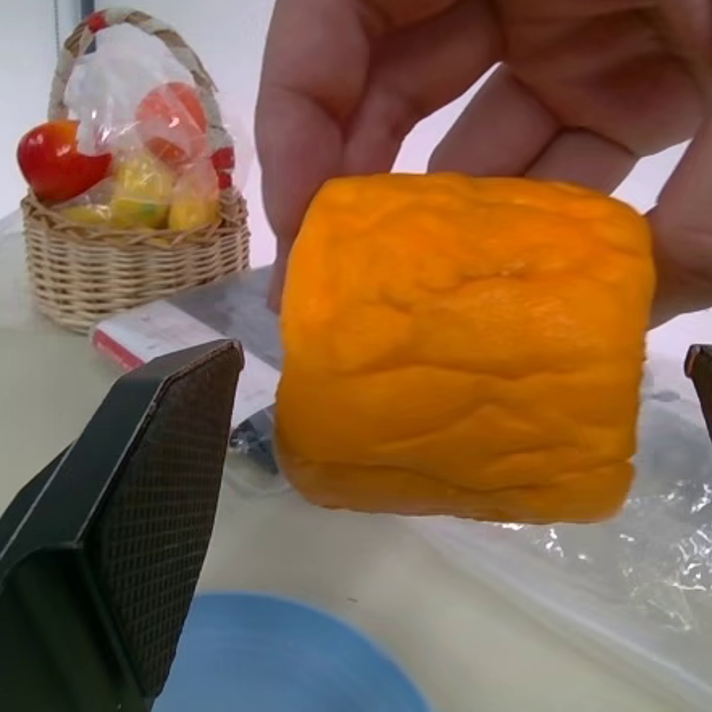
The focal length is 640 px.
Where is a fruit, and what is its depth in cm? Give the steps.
Pixel: (465, 344)
Opposite edges: (281, 332), (643, 360)
Span in the image = sqrt((643 - 281)^2 + (360 - 332)^2) = 363 px
Actual span: about 5.4 cm
Depth = focal length * actual span / span in the image = 640 * 5.4 / 363 = 9.5 cm
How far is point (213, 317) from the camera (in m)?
0.468
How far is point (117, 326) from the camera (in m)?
0.443
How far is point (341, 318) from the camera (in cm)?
9.4
